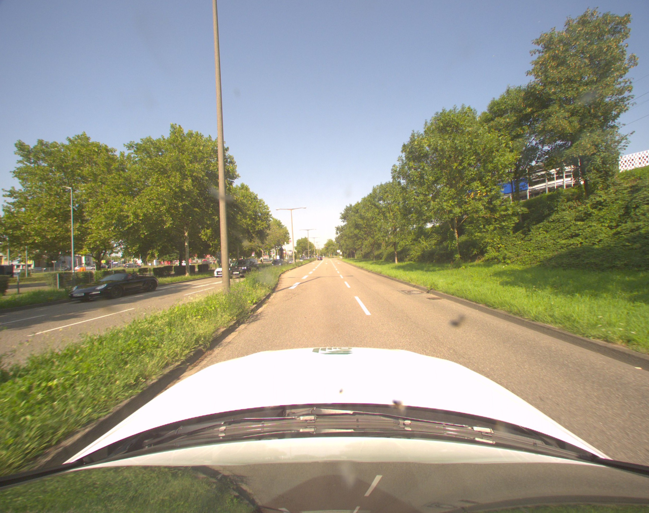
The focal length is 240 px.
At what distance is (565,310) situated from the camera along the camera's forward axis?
16.7 feet

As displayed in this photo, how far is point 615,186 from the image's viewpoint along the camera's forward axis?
1401 cm

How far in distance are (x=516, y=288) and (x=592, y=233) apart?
855 cm

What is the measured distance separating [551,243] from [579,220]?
3.73 meters

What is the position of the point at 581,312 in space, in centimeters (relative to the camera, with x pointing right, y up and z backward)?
(497, -112, -478)

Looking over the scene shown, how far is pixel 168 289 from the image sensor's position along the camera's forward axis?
15.3 meters

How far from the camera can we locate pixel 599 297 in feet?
19.6

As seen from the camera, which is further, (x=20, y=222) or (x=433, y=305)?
(x=20, y=222)

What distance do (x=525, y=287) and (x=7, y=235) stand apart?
118 ft

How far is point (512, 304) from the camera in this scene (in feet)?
18.9

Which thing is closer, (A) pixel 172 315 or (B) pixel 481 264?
(A) pixel 172 315

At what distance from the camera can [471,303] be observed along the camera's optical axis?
7.01m

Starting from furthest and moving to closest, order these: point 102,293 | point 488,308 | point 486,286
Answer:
1. point 102,293
2. point 486,286
3. point 488,308

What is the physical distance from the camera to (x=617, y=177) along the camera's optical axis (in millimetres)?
16264

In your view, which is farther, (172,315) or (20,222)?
(20,222)

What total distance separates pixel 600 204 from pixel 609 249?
19.6ft

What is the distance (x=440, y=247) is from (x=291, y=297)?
61.8 feet

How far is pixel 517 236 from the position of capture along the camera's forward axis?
1759 centimetres

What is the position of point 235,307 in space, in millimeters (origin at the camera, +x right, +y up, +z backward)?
(-2132, -1179, -5546)

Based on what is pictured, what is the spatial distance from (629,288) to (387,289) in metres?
7.10

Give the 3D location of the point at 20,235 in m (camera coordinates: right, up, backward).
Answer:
(-26.88, 1.65, -21.13)

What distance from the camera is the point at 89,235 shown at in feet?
78.4

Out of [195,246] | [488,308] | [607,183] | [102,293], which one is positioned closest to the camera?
[488,308]
